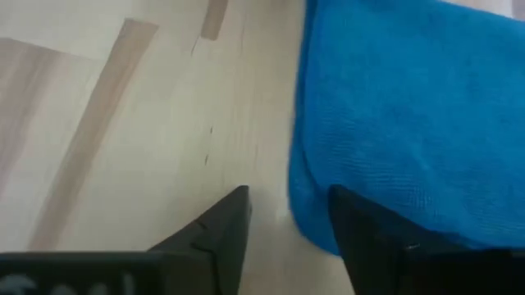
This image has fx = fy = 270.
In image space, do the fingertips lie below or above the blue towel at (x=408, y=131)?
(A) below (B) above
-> A
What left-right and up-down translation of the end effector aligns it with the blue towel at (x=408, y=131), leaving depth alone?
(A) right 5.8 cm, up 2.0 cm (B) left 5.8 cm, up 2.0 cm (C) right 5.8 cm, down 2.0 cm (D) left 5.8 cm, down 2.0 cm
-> A
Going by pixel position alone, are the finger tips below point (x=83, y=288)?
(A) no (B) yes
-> A
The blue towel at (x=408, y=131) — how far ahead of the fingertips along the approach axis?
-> 2.1 cm.
